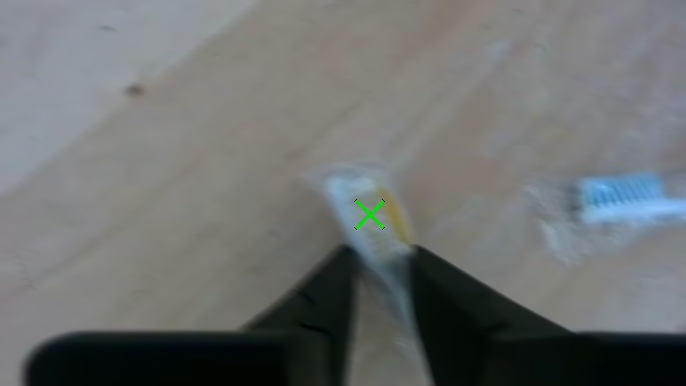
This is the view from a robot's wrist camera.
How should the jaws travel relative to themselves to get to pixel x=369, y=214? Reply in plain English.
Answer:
0.4 centimeters to the left, 1.8 centimeters up and 0.9 centimeters back from the fingertips.
